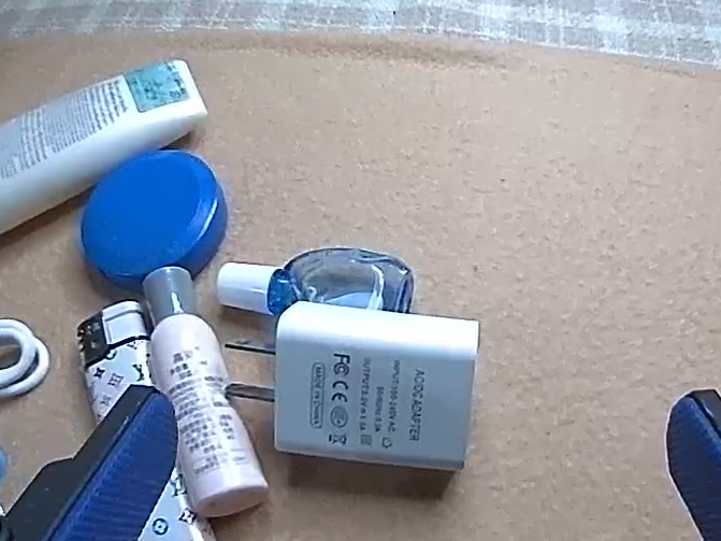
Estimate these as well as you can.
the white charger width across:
2 in
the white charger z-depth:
6 in
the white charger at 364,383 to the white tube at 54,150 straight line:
6 in
